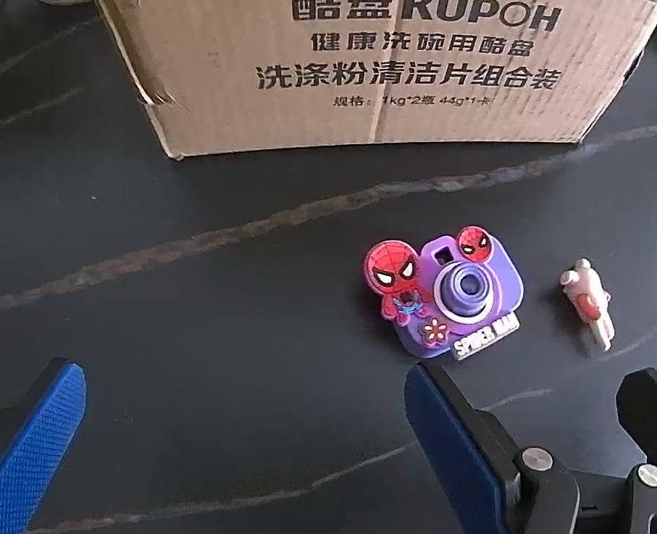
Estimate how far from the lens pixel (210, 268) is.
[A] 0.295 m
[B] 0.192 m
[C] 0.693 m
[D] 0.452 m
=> [B]
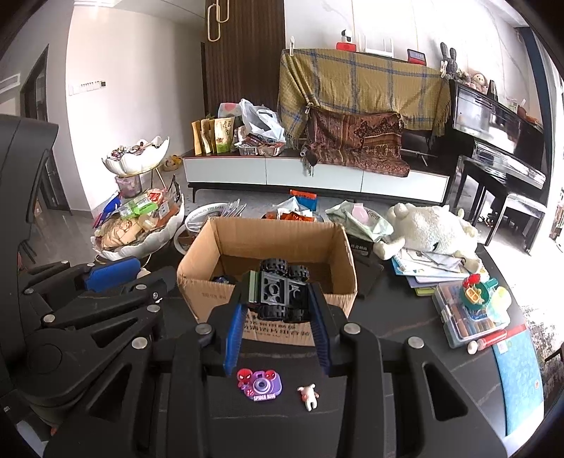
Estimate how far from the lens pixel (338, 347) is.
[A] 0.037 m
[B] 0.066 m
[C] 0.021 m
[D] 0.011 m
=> [B]
